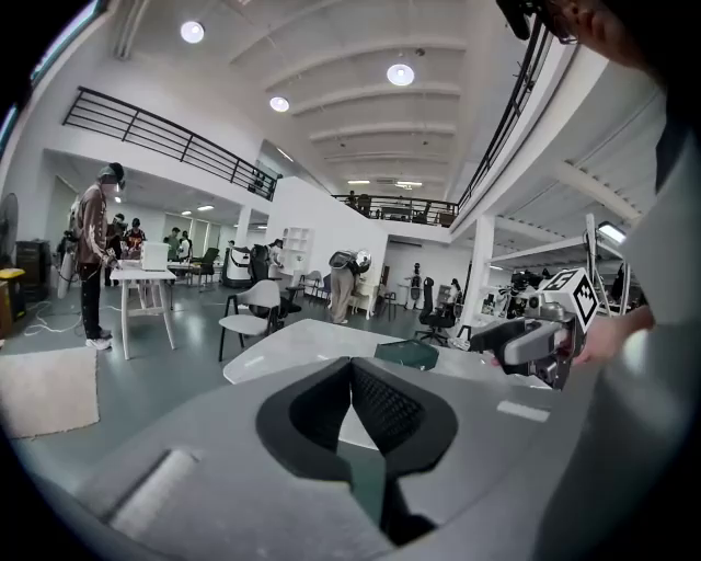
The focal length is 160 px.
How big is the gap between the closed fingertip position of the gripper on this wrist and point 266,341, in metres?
0.665

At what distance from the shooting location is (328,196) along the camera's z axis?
14.739 ft

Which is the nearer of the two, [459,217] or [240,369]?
[240,369]

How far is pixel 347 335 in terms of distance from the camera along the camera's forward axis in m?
0.869

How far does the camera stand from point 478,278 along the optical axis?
8.116 feet

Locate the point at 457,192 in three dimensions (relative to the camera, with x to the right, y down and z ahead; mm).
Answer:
(4696, -3761, 6116)

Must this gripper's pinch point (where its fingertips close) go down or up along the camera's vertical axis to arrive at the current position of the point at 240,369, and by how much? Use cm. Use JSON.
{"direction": "down", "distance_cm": 23.2}

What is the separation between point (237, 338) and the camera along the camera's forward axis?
181.6 cm

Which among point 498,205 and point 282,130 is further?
point 282,130

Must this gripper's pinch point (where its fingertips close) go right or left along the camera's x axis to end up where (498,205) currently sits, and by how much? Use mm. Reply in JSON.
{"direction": "right", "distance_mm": 2229}

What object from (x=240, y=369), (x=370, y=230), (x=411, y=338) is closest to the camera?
(x=240, y=369)

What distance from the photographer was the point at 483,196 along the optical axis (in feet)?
7.446

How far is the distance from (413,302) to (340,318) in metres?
3.707

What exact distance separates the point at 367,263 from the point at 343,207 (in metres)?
1.728

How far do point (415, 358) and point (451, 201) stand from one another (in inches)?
349.48

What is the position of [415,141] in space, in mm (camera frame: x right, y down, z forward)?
(2579, -5416, 5273)

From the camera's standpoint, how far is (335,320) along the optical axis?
10.340ft

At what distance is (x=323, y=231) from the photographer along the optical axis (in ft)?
14.889

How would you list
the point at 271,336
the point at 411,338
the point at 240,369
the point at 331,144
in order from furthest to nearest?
1. the point at 331,144
2. the point at 411,338
3. the point at 271,336
4. the point at 240,369

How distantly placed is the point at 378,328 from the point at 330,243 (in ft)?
8.450

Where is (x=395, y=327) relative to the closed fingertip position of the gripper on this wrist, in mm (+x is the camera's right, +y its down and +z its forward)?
(998, 1070, 3445)

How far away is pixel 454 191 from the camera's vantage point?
19.983ft

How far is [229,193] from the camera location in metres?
3.818

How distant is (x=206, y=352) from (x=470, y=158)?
7.547 metres

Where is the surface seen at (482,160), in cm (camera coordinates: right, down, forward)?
(276.1, -245.7, 249.0)

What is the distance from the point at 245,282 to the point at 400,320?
4.377 m
